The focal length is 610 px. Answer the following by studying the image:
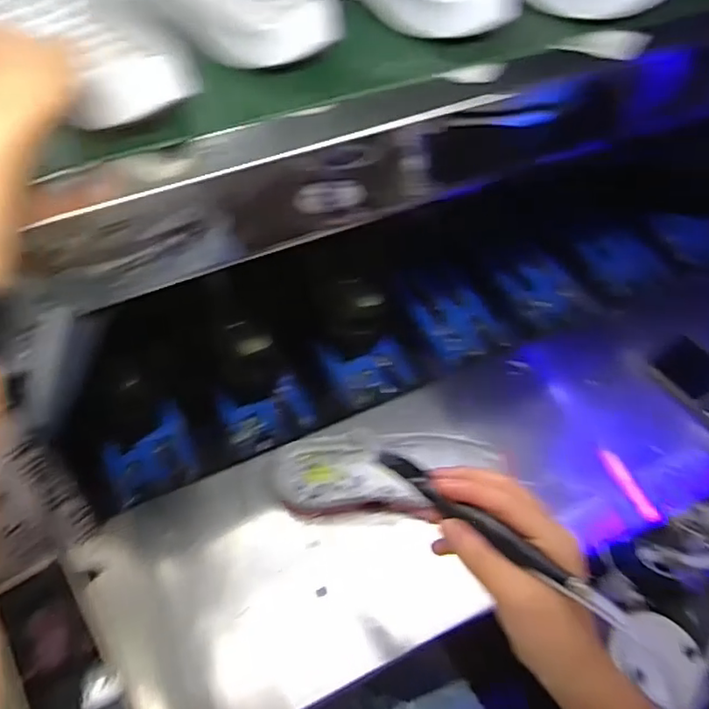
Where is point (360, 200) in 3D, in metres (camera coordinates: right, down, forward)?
(0.008, -0.227, 0.894)

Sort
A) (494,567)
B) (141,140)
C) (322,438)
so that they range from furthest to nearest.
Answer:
(322,438) → (141,140) → (494,567)

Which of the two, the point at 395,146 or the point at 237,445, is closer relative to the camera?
the point at 237,445

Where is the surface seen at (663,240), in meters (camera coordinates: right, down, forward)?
(0.499, -0.184, 0.983)

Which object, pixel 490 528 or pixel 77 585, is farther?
pixel 77 585

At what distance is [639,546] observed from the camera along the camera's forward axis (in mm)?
457

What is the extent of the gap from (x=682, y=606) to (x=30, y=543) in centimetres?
67.4

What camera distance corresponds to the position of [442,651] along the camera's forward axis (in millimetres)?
697

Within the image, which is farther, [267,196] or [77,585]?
[267,196]

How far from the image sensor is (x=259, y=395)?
2.504 ft

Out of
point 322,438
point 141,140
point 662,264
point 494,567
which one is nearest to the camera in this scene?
point 494,567

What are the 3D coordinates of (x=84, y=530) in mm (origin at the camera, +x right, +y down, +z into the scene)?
(-255, 166, 575)

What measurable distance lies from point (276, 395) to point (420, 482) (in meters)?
0.393

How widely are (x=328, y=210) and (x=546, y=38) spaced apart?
1.376ft

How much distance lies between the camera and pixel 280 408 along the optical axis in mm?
728

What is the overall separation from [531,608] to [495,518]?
5.3 cm

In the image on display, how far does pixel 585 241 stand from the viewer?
0.960 metres

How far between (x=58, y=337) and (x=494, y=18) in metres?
0.415

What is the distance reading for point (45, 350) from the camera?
327 mm

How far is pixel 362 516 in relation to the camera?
0.618 meters

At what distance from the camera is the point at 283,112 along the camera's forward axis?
0.478 m

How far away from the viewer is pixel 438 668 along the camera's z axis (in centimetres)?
69.3

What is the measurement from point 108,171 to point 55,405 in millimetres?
199
